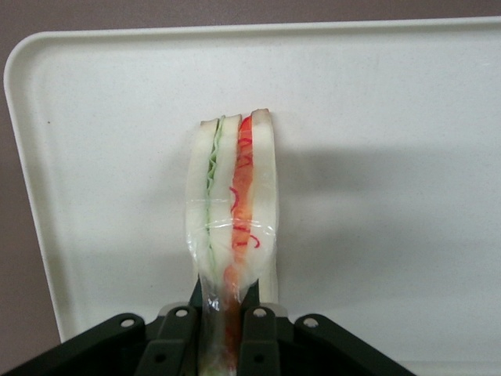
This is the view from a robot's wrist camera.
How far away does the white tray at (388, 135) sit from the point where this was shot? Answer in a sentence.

The camera is 20.0 cm from the white tray at (388, 135).

